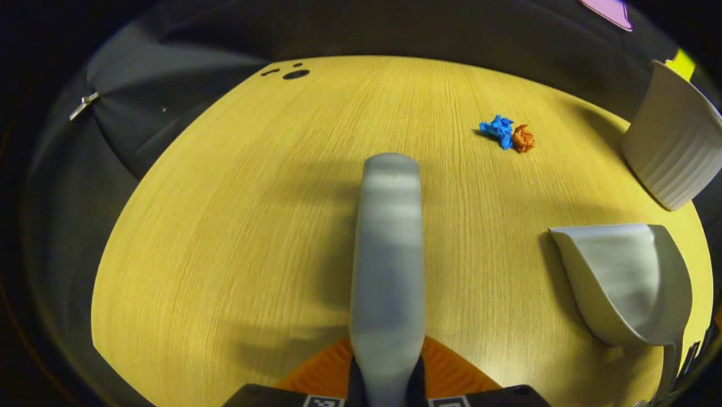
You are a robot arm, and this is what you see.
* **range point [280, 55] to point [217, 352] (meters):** 0.65
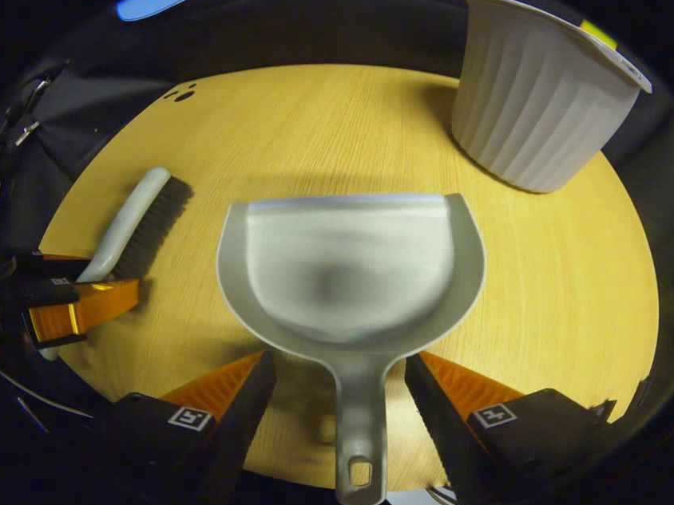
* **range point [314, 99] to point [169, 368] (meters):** 0.43
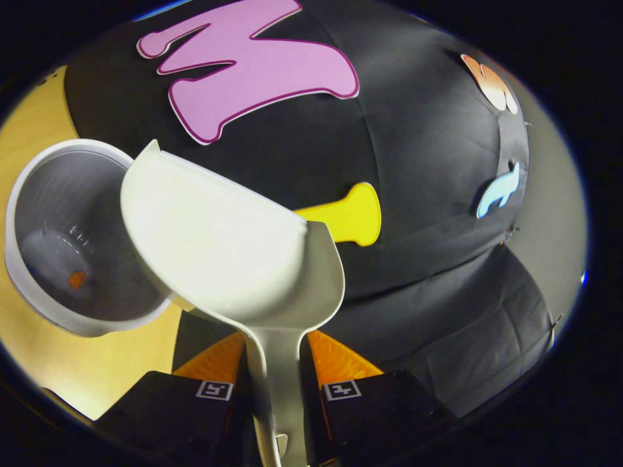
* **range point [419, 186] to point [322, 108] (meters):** 0.26
